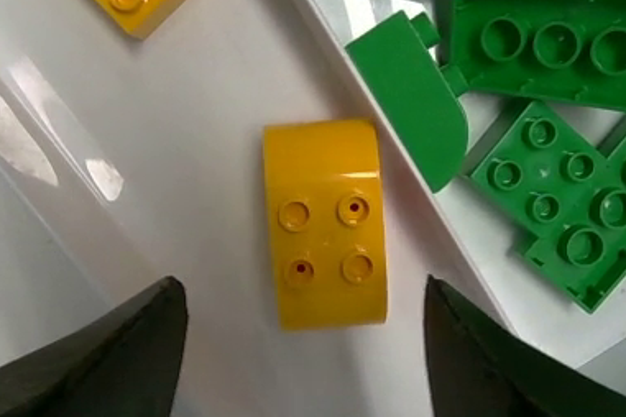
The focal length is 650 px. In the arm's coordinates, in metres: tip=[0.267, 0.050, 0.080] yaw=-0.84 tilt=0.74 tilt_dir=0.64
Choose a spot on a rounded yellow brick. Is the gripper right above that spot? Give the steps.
Rounded yellow brick: at (324, 224)
Going straight down, the gripper lands at: (299, 264)
Error right in the picture ≈ 0.007 m
Error up in the picture ≈ 0.011 m
Picture right, in the arm's axes = (cos(yaw), sin(yaw)) = (cos(-0.84), sin(-0.84)) = (0.667, -0.745)
Picture up, in the arm's axes = (-sin(yaw), cos(yaw)) = (0.745, 0.667)
Move = error right · picture right + error up · picture up = 0.007 · (0.667, -0.745) + 0.011 · (0.745, 0.667) = (0.013, 0.002) m
Target = tip + move = (0.267, 0.050) + (0.013, 0.002) = (0.280, 0.052) m
Distance to move = √(0.013² + 0.002²) = 0.013 m
Lined up (within 0.02 m)? 0.013 < 0.02, so yes
